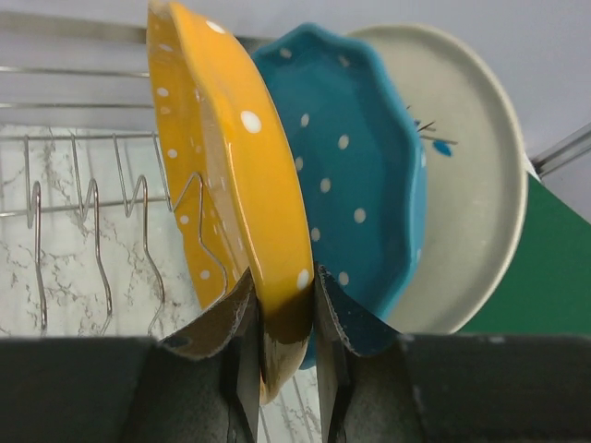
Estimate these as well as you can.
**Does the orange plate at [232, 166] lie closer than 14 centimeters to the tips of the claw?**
yes

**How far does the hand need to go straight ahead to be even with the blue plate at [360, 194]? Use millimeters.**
48 millimeters

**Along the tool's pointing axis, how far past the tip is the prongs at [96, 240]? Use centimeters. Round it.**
9 centimeters

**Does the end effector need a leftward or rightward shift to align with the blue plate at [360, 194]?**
right

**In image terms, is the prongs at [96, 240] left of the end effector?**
yes

